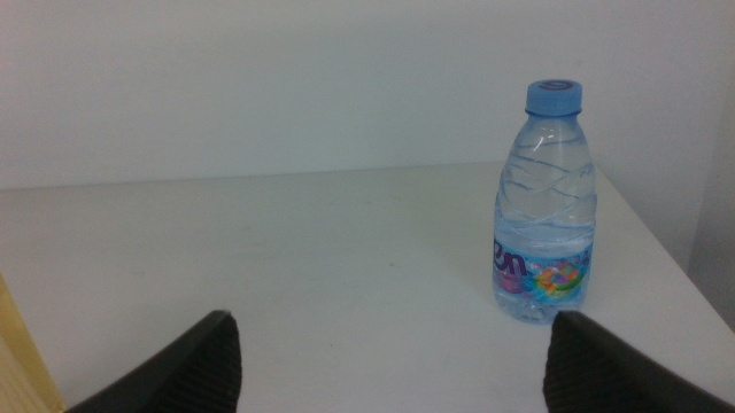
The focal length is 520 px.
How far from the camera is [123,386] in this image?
0.083 metres

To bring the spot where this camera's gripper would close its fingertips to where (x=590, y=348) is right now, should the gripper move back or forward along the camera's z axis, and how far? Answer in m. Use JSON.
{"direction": "back", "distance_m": 0.022}

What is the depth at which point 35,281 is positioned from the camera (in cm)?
48.2

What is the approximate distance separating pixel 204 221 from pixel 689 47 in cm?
55.1

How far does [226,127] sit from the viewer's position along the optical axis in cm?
63.7

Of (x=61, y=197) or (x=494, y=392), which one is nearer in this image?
(x=494, y=392)

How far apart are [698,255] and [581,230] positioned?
414 mm

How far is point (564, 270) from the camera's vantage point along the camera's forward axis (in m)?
0.347

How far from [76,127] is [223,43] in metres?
0.224

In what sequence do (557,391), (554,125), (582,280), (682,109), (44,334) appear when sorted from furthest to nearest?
1. (682,109)
2. (44,334)
3. (582,280)
4. (554,125)
5. (557,391)

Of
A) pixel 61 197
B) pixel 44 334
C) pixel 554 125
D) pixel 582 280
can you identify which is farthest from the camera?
pixel 61 197

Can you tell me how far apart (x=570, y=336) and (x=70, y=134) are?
2.270ft

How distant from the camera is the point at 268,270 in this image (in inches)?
18.52

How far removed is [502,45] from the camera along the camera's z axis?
0.573m

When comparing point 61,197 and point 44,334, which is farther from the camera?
point 61,197

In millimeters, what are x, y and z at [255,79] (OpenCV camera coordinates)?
(-130, -147, 606)

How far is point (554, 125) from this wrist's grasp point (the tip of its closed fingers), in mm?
243

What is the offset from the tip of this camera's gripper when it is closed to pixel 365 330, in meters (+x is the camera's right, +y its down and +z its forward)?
(-0.007, 0.062, 0.270)

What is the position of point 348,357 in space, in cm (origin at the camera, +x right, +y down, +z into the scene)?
(-1.3, 10.7, 36.5)

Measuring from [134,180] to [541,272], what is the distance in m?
0.539

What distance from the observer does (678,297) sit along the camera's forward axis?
0.394m

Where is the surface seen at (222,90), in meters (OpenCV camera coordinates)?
(-0.170, -0.137, 0.614)

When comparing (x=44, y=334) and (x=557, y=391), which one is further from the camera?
(x=44, y=334)

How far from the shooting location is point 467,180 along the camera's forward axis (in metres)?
0.613

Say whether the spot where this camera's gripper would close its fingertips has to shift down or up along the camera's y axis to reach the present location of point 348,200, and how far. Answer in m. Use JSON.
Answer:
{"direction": "up", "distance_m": 0.038}

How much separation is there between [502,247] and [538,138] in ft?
0.265

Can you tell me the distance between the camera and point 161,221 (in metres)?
0.572
